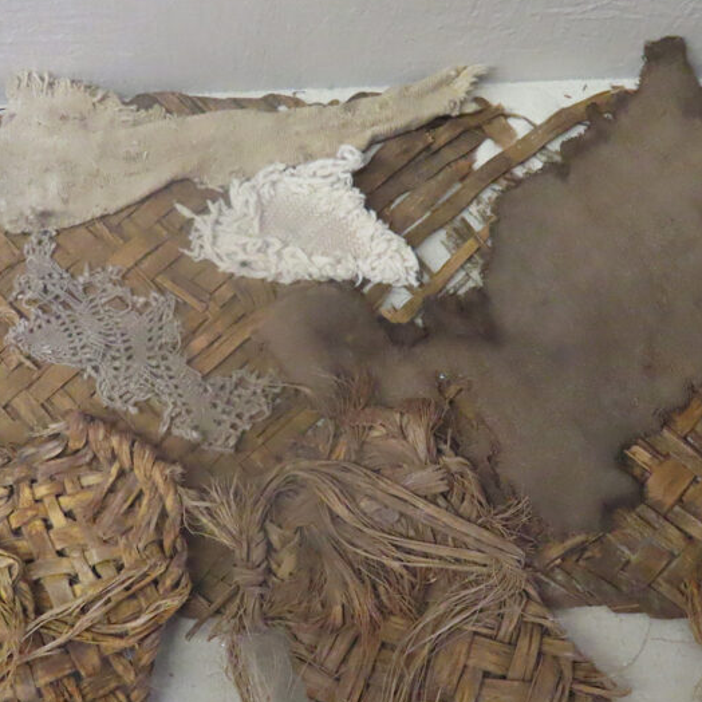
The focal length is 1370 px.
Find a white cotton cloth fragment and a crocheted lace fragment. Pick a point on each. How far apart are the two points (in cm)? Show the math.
White cotton cloth fragment: at (303, 228), depth ~ 60.9 cm
Crocheted lace fragment: at (129, 350), depth ~ 58.2 cm
Offset across the image ~ 9.3 cm
Depth offset = 60.9 - 58.2 = 2.7 cm
Distance = sqrt(offset across the image**2 + depth offset**2) = sqrt(9.3**2 + 2.7**2) = 9.7 cm
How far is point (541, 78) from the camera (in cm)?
65.3
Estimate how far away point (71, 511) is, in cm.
53.4
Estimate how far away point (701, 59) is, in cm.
64.7
